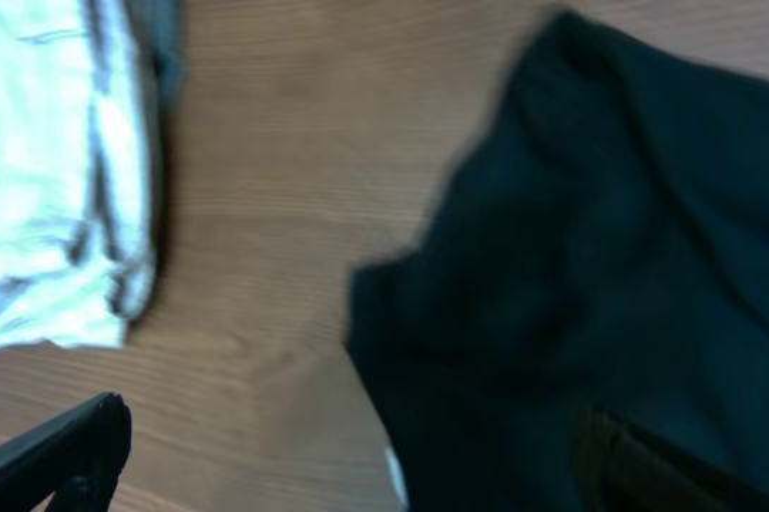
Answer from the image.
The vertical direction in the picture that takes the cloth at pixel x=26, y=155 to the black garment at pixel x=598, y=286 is down.
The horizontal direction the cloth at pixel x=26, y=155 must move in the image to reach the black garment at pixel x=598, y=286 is right.
